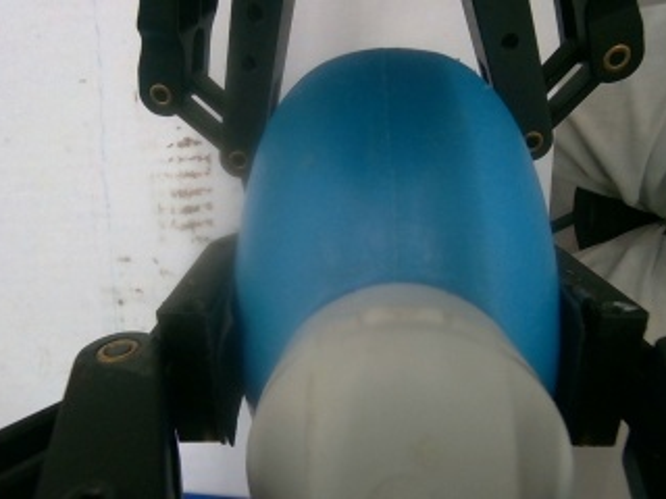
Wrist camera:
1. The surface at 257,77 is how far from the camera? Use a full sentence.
The depth at the surface at 257,77 is 9.6 cm.
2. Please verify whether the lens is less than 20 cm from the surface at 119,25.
Nope
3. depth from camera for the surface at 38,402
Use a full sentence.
In camera coordinates, the surface at 38,402 has a depth of 34.4 cm.
